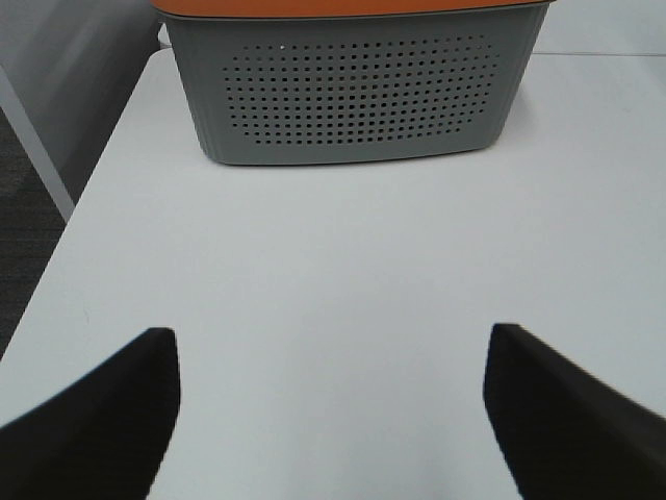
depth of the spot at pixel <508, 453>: 0.11 m.
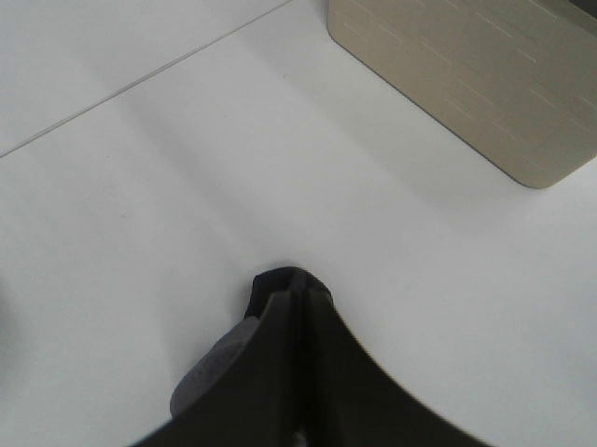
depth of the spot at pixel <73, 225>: 0.43 m.
